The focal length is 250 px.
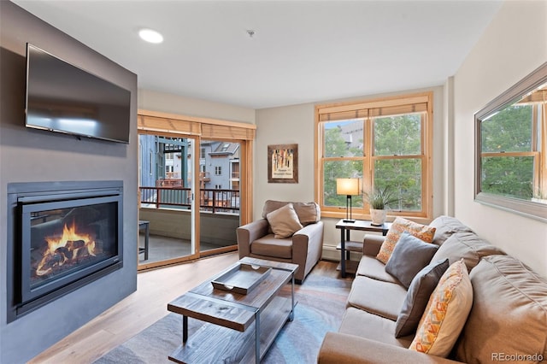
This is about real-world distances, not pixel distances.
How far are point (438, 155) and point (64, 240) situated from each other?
13.3 ft

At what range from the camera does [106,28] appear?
196cm

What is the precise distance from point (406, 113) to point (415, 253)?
2.10 metres

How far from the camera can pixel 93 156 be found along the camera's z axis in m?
2.23

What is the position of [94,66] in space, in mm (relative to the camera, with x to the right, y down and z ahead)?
(-1626, -1051, 2246)

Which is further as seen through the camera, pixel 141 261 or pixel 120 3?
pixel 141 261

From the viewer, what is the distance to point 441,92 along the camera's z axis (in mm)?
3131

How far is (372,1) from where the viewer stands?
162 centimetres

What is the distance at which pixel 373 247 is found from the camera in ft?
8.83

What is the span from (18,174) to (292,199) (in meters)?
3.17

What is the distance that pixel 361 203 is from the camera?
3.64 metres

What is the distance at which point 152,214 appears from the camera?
183 inches

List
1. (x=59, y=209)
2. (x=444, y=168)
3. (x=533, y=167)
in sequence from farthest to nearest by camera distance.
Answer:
(x=444, y=168) → (x=59, y=209) → (x=533, y=167)

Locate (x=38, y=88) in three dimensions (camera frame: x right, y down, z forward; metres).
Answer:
(-1.62, -0.65, 1.71)

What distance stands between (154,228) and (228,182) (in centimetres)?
169

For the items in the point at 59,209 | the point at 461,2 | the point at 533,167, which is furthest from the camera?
the point at 59,209

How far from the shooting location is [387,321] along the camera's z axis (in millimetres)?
1497

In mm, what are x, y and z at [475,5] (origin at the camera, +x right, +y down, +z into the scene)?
(1365, -1192, 1671)

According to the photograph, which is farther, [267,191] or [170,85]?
[267,191]

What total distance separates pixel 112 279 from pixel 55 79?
6.01ft

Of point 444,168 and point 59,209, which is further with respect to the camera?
point 444,168

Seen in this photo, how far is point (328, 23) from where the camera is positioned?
73.2 inches

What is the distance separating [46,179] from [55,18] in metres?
1.20
